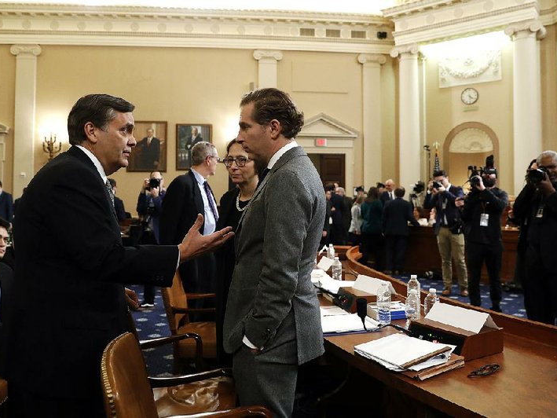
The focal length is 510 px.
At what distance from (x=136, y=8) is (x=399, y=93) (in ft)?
22.0

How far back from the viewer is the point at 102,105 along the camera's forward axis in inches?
68.3

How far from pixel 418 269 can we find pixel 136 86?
798 cm

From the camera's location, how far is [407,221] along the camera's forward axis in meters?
8.21

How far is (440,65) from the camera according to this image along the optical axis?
1268cm

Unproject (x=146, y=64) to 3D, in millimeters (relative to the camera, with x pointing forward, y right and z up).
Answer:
(12385, -3197, 3492)

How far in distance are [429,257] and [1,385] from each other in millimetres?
7096

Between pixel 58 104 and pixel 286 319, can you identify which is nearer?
pixel 286 319

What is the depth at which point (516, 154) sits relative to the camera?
11.2 meters

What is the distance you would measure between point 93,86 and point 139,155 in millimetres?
1993

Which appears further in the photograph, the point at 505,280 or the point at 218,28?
the point at 218,28

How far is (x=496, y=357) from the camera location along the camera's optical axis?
1.81 meters

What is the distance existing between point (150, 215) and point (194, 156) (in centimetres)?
329

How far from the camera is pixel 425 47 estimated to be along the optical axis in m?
12.6

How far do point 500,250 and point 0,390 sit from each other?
16.1 feet

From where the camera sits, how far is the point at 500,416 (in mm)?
1291

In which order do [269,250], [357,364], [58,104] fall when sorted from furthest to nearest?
1. [58,104]
2. [357,364]
3. [269,250]

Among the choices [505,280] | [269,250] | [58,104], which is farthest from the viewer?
[58,104]

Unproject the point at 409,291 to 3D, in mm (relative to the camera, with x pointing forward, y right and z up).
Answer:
(2451, 629, -397)

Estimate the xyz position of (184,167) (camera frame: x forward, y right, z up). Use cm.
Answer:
(1247, -230, 101)

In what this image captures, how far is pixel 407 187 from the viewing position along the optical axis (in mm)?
12396

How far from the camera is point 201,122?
40.9 feet
